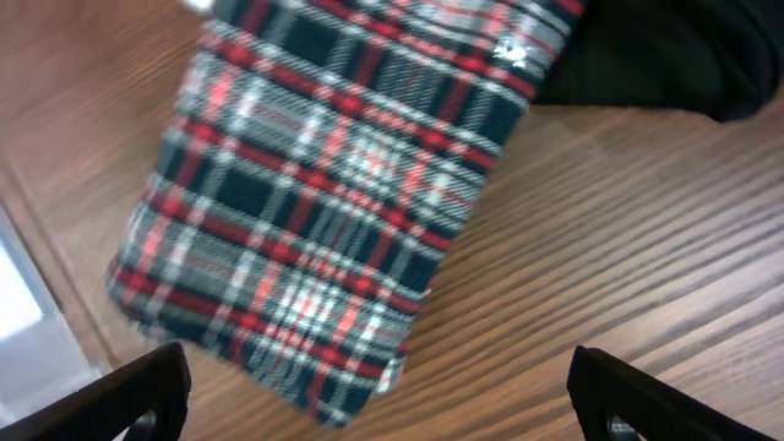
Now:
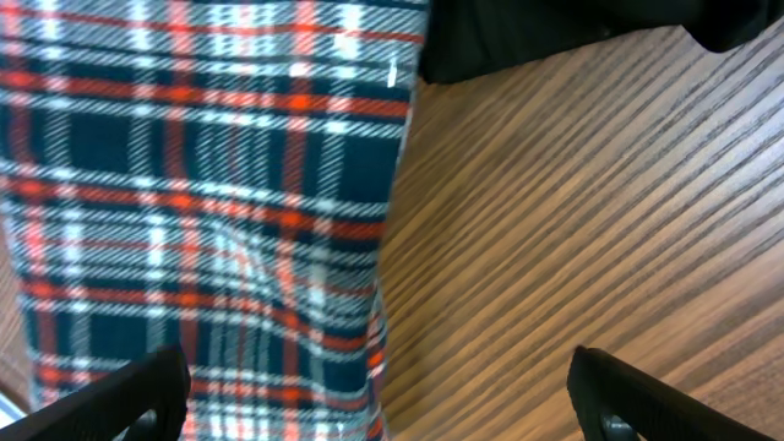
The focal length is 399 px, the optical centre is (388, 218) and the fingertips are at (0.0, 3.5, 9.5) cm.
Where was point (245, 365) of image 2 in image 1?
[337, 248]
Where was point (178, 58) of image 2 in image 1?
[394, 6]
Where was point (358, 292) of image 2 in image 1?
[466, 202]
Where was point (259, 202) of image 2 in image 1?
[412, 120]
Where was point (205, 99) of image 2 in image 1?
[402, 39]
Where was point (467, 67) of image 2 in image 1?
[558, 94]
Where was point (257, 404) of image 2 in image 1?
[332, 284]
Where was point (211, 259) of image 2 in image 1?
[349, 154]
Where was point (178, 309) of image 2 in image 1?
[303, 184]
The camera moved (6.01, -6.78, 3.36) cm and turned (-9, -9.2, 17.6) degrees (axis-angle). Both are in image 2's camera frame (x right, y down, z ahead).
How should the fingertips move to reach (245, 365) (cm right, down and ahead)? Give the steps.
Match in image 1: (337, 248)
Lens distortion: small
Corrected for the turn = (337, 248) rotated by (9, 9.2, -17.6) degrees = (402, 190)
Parallax in y = 190 - 365 = -175 px
Pixels from centre = 190 - 218 = -28 px
Depth = (focal length * move down - pixels from centre * move ahead) / parallax = (399 * (-6.78) - (-28) * 3.36) / (-175) = (-2705.22 - (-94.08)) / (-175) = -2611.14 / (-175) = 14.9 cm
Right of the camera = (x - centre x) * depth / focal length = (245 - 388) * 14.9 / 399 = -5.3 cm
Down from the camera = (y - centre y) * depth / focal length = (365 - 218) * 14.9 / 399 = 5.5 cm
Offset = (right, down, depth) - fingertips = (-5.3, 5.5, 14.9) - (0.0, 3.5, 9.5) = (-5.3, 2.0, 5.4) cm
Would the fingertips close on that exact spot? no
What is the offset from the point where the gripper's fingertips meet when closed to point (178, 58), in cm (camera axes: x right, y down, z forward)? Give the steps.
Match in image 1: (394, 6)
Lens distortion: small
Corrected for the turn = (394, 6) rotated by (9, 9.2, -17.6) degrees = (380, -83)
Parallax in x = 380 - 178 = 202 px
Pixels from centre = 380 - 388 = -8 px
Depth = (focal length * move right - pixels from centre * move ahead) / parallax = (399 * 6.01 - (-8) * 3.36) / 202 = (2397.99 - (-26.88)) / 202 = 2424.87 / 202 = 12.0 cm
Right of the camera = (x - centre x) * depth / focal length = (178 - 388) * 12.0 / 399 = -6.3 cm
Down from the camera = (y - centre y) * depth / focal length = (58 - 218) * 12.0 / 399 = -4.8 cm
Offset = (right, down, depth) - fingertips = (-6.3, -4.8, 12.0) - (0.0, 3.5, 9.5) = (-6.3, -8.3, 2.5) cm
Would the fingertips close on that exact spot? no
